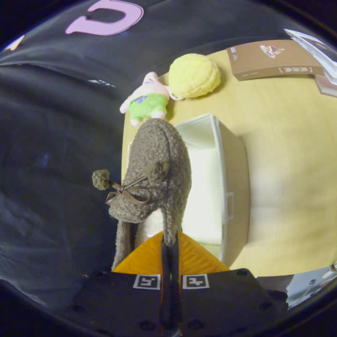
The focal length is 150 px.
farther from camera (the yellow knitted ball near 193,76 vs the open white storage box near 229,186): The yellow knitted ball
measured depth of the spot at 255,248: 266 mm
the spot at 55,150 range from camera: 578 mm
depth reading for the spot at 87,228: 607 mm
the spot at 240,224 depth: 223 mm
